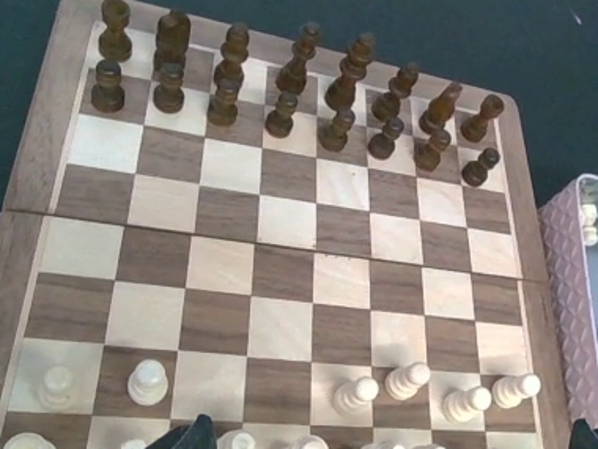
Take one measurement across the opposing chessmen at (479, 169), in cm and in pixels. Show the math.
True size ≈ 2.6 cm
Edges: (466, 182), (497, 152)
Size in the image = √((497 - 466)² + (182 - 152)²) = 43 px
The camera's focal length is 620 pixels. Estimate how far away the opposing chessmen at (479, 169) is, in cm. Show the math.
Distance from the camera = focal length × true size / size in the image = 620 × 2.6 / 43 = 37.5 cm
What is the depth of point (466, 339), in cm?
33.1
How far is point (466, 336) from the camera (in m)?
0.332
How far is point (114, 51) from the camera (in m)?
0.320
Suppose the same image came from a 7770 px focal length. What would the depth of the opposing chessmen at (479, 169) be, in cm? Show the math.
Distance from the camera = focal length × true size / size in the image = 7770 × 2.6 / 43 = 469.8 cm
